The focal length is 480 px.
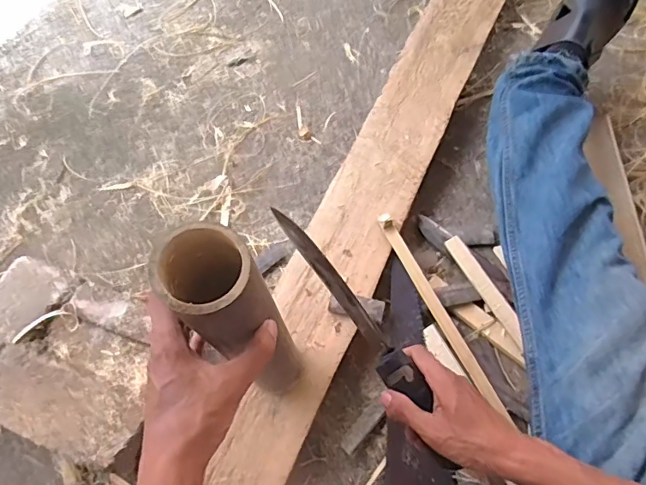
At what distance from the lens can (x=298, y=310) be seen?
659 mm

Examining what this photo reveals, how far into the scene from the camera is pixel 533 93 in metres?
0.72

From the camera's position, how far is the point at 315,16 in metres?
0.96

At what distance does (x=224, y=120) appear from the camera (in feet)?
2.86

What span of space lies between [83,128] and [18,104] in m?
0.16

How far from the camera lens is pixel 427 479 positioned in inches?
23.55

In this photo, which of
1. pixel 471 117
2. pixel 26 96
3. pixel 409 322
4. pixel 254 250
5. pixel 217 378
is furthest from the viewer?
pixel 26 96

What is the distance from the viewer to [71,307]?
64.5 cm

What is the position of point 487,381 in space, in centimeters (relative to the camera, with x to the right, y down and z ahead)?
(21.2, 18.0, 62.6)

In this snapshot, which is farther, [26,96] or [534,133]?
[26,96]

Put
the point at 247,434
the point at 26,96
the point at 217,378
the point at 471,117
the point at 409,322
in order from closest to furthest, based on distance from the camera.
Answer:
the point at 217,378
the point at 247,434
the point at 409,322
the point at 471,117
the point at 26,96

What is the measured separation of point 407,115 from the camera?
2.553 ft

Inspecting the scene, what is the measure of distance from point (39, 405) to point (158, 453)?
0.36 m

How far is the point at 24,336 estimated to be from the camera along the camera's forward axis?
0.63m

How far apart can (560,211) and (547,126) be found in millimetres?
157

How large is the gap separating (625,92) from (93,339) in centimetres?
90.9

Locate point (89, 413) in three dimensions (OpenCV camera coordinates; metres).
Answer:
(-0.280, 0.205, 0.581)

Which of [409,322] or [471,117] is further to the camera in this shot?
[471,117]

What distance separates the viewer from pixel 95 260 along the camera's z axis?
30.74 inches

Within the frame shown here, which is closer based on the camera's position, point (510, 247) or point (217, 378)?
point (217, 378)

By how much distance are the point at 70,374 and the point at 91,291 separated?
112 mm

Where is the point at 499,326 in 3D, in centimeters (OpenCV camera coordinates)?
(24.5, 11.7, 67.0)

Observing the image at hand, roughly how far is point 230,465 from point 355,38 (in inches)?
30.00
